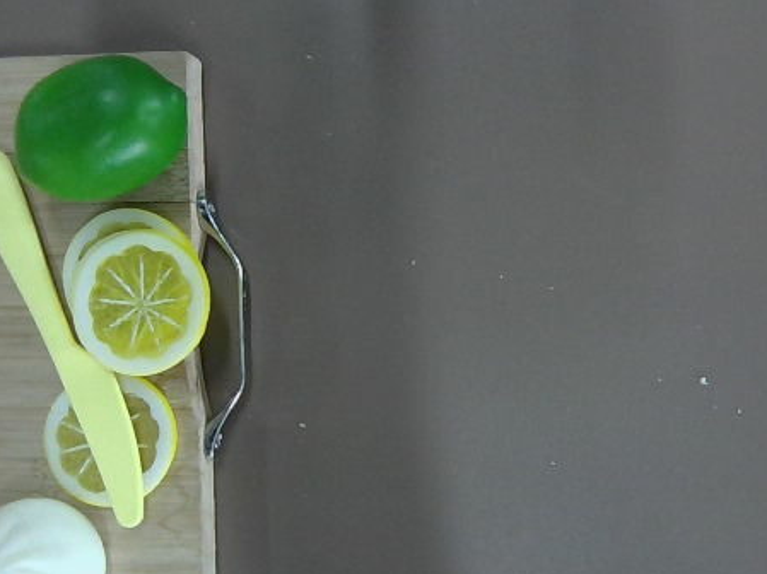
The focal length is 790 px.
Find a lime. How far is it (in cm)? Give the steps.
Pixel: (101, 125)
Edges: (100, 57), (100, 202)
Apparent size = 202 - 57 = 145 px
Actual size ≈ 5.6 cm
Distance from the camera = focal length · actual size / apparent size = 790 · 5.6 / 145 = 30.5 cm
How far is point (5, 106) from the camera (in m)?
0.344
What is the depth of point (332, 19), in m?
0.349
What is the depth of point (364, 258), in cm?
35.0
